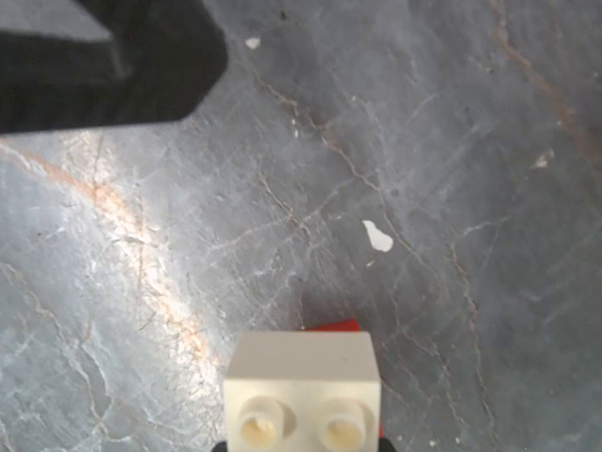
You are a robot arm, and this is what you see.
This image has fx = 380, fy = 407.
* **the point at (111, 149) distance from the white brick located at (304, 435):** 9 cm
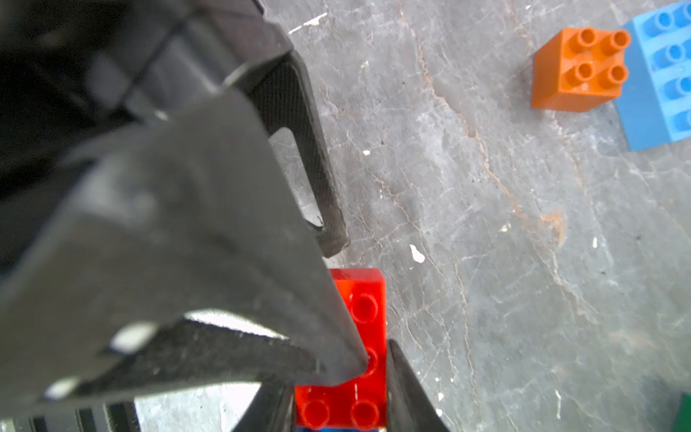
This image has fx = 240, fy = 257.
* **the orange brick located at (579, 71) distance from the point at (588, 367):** 16 cm
